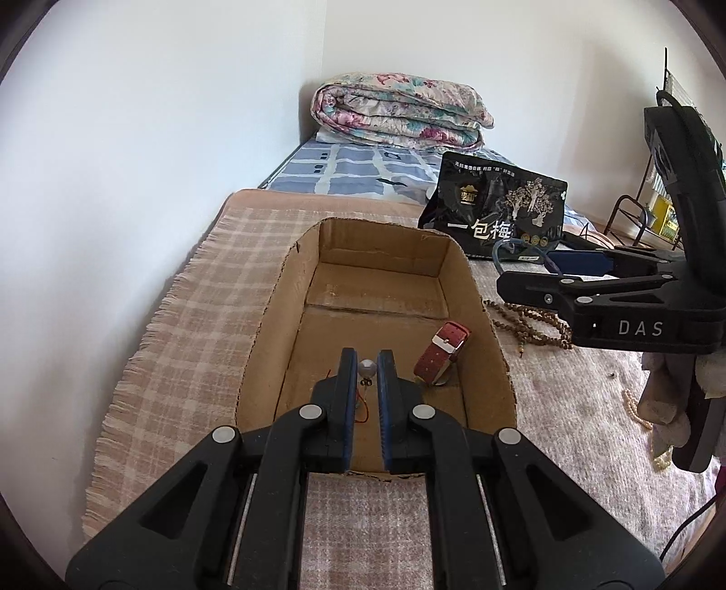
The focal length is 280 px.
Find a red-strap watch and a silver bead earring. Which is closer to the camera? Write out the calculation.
Red-strap watch: pixel (443, 352), depth ≈ 19.7 cm
Silver bead earring: pixel (366, 368), depth ≈ 14.5 cm
Compare the depths: 14.5 < 19.7
Answer: silver bead earring
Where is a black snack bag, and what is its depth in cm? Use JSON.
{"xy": [495, 209], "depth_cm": 36.1}
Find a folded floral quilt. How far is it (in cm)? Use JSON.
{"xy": [399, 111], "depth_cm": 93.6}
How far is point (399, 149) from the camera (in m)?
1.006
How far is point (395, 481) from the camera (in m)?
0.167
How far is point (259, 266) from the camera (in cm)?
34.3
